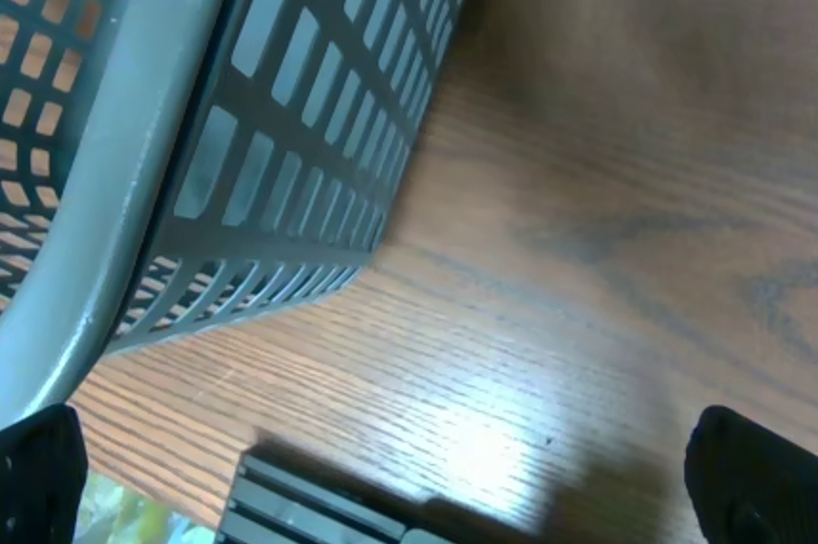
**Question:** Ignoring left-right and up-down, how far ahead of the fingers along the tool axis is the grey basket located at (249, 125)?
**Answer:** 0.078 metres

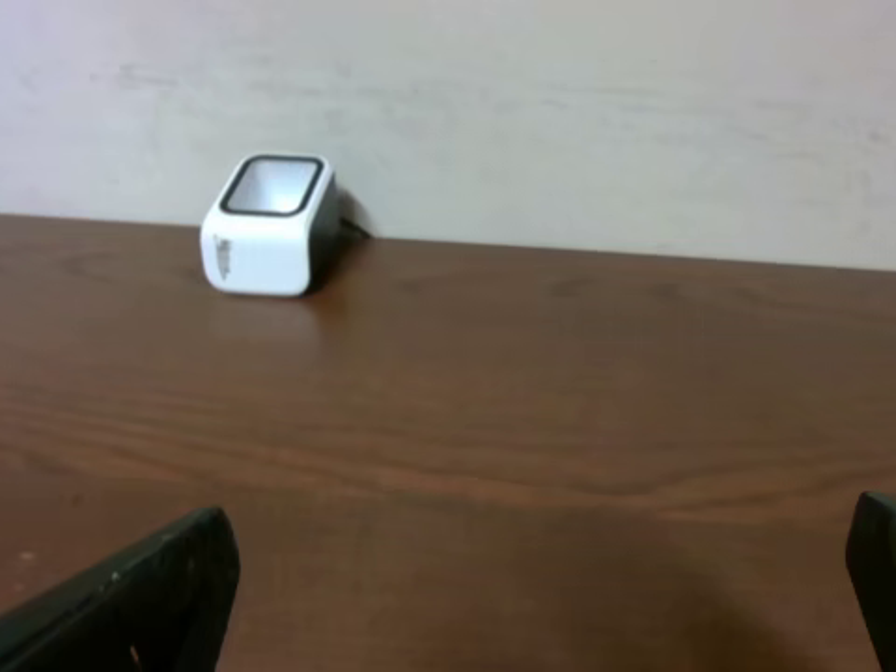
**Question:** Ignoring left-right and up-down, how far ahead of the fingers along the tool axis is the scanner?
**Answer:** 0.390 metres

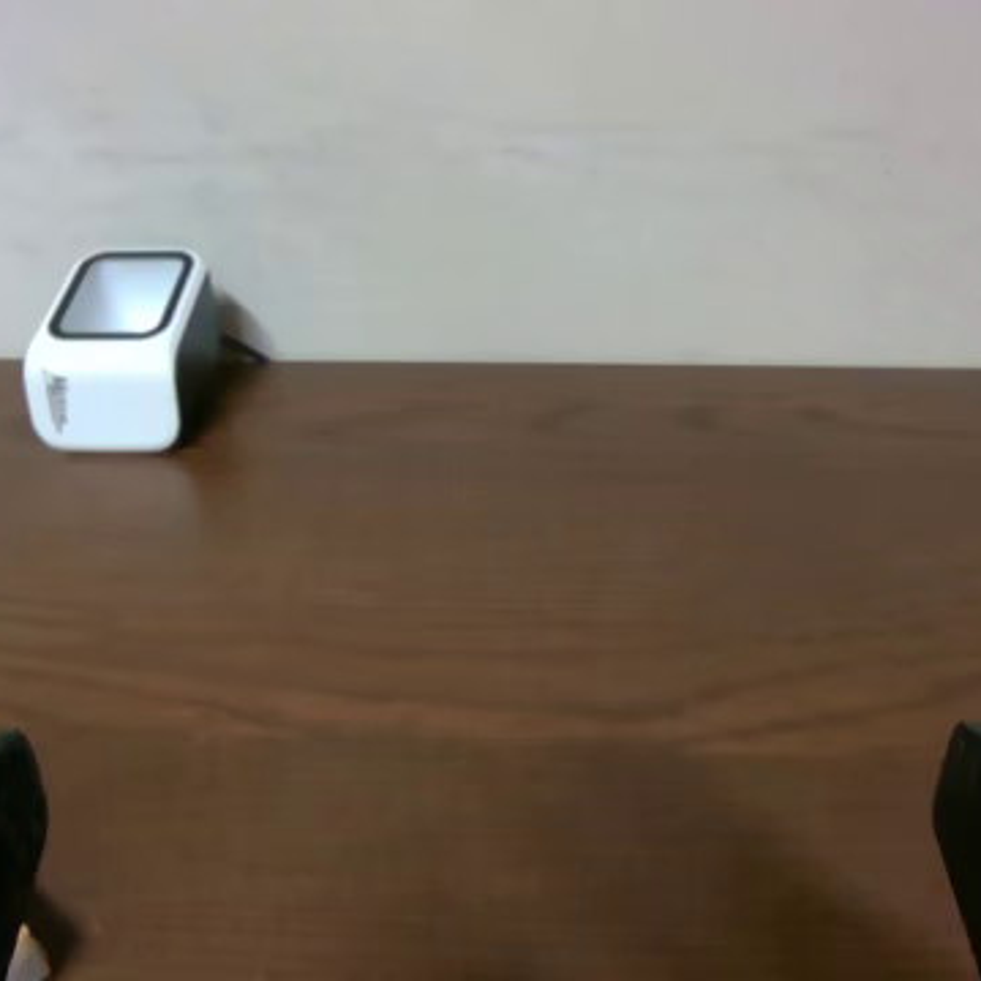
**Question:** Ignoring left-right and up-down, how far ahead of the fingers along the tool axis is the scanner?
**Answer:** 0.388 metres

